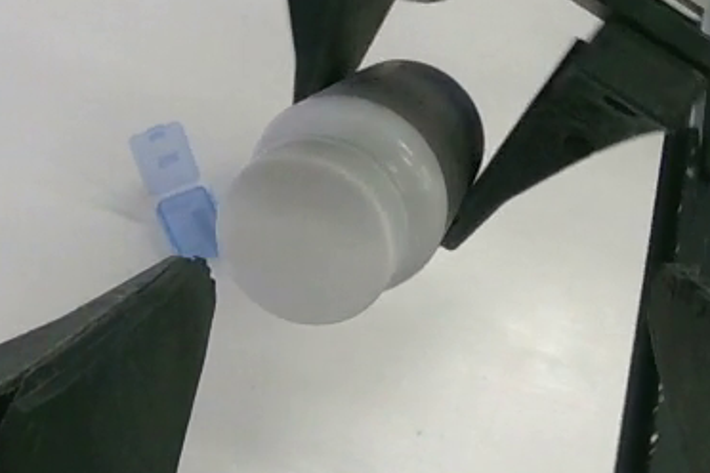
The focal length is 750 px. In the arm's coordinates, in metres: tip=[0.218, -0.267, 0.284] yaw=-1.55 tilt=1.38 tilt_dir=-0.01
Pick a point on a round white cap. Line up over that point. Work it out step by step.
Round white cap: at (312, 214)
Where the gripper would land: (345, 468)
Gap right in the image ≈ -0.024 m
Gap up in the image ≈ 0.012 m
Image right, in the arm's axes = (cos(yaw), sin(yaw)) = (cos(-1.55), sin(-1.55)) = (0.021, -1.000)
Image up, in the arm's axes = (-sin(yaw), cos(yaw)) = (1.000, 0.021)
Move = gap right * image right + gap up * image up = -0.024 * (0.021, -1.000) + 0.012 * (1.000, 0.021) = (0.011, 0.024) m
Goal = tip + move = (0.218, -0.267) + (0.011, 0.024) = (0.229, -0.243) m
Length of the move = sqrt(0.011^2 + 0.024^2) = 0.026 m
Lined up to begin with (within 0.02 m)? 0.026 >= 0.02, so no
